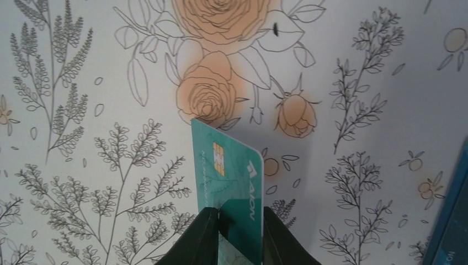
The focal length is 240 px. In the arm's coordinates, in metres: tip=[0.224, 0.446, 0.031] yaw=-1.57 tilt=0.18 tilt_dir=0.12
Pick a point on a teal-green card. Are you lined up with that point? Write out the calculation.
Teal-green card: pixel (228, 161)
Spot straight below the gripper: (239, 218)
Error right in the picture: about -0.004 m
Error up in the picture: about 0.026 m
Picture right, in the arm's axes = (cos(yaw), sin(yaw)) = (cos(-1.57), sin(-1.57)) = (0.001, -1.000)
Picture up, in the arm's axes = (-sin(yaw), cos(yaw)) = (1.000, 0.001)
Move = error right * picture right + error up * picture up = -0.004 * (0.001, -1.000) + 0.026 * (1.000, 0.001) = (0.026, 0.004) m
New position = tip + move = (0.224, 0.446) + (0.026, 0.004) = (0.250, 0.450) m
Distance to move = sqrt(0.026^2 + 0.004^2) = 0.026 m
Lined up (within 0.02 m)? 0.026 >= 0.02, so no
